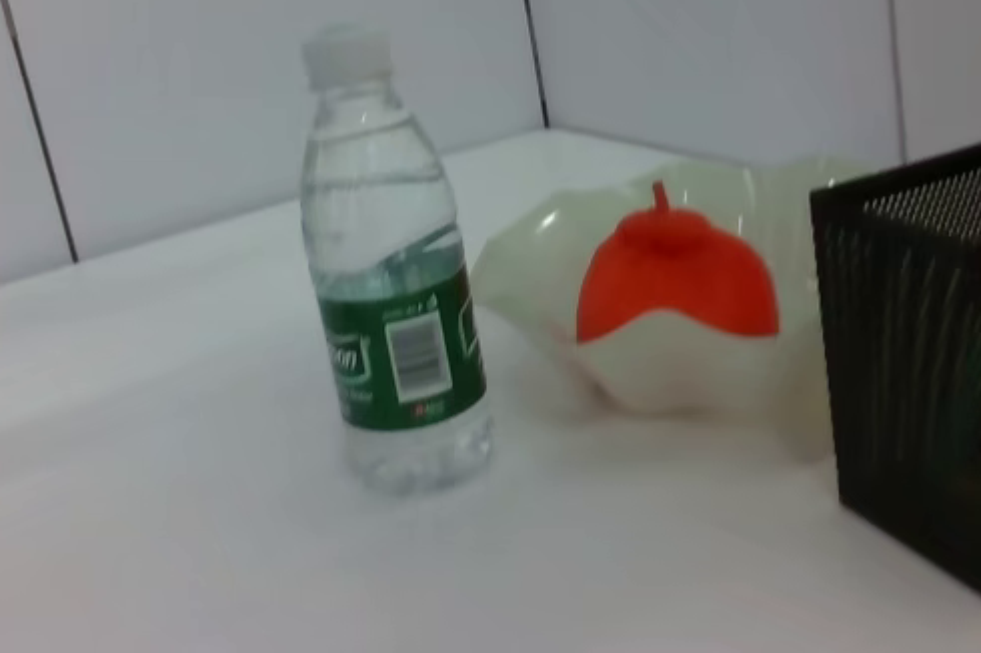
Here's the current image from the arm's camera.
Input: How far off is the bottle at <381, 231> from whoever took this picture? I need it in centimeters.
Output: 44.3
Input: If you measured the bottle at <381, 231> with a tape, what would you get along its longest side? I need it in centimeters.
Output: 17.9
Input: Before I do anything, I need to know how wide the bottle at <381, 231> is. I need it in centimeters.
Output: 5.8
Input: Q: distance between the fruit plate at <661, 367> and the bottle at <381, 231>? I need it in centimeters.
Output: 11.8
